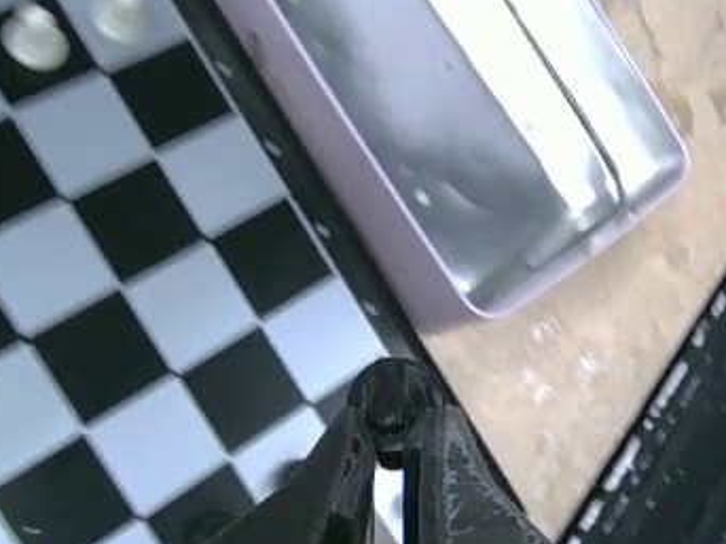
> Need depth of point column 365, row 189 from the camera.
About 30.6 centimetres from the camera.
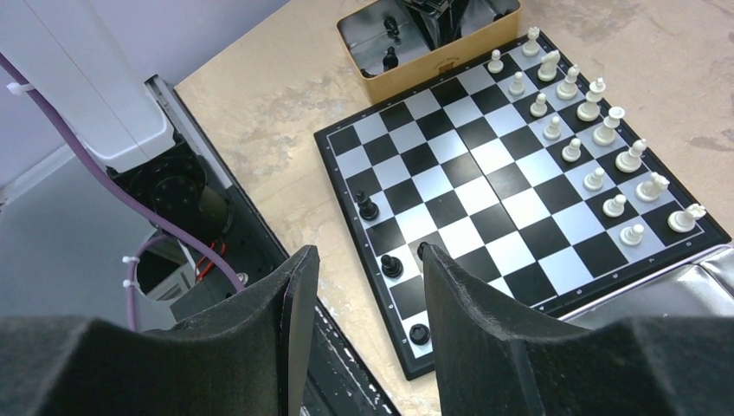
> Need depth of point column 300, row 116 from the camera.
About 47.1 centimetres from the camera.
